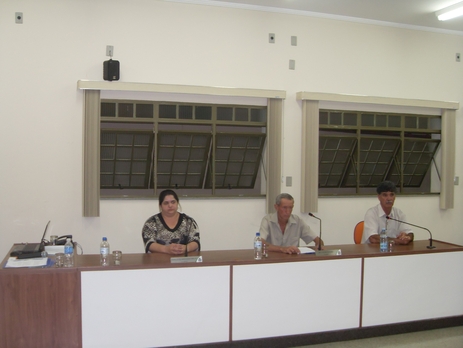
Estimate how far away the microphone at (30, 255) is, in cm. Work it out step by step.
Edges: (17, 256), (47, 253)
True size parallel to the image plane ~ 22.3 cm
Size in pixels = sqrt((47 - 17)**2 + (256 - 253)**2) = 30 px
Focal length ~ 490 px
Depth = focal length * true size / size in pixels = 490 * 22.3 / 30 = 364.2 cm
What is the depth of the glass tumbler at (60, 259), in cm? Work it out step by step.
Edges: (60, 252), (60, 267)
True size parallel to the image plane ~ 10.5 cm
Size in pixels = 267 - 252 = 15 px
Depth = focal length * true size / size in pixels = 490 * 10.5 / 15 = 343.0 cm
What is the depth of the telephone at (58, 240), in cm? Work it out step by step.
Edges: (49, 241), (71, 240)
True size parallel to the image plane ~ 19.2 cm
Size in pixels = sqrt((71 - 49)**2 + (241 - 240)**2) = 22 px
Depth = focal length * true size / size in pixels = 490 * 19.2 / 22 = 427.6 cm
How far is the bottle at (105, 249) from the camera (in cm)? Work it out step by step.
Edges: (104, 237), (104, 265)
True size parallel to the image plane ~ 20.8 cm
Size in pixels = 265 - 237 = 28 px
Depth = focal length * true size / size in pixels = 490 * 20.8 / 28 = 364.0 cm
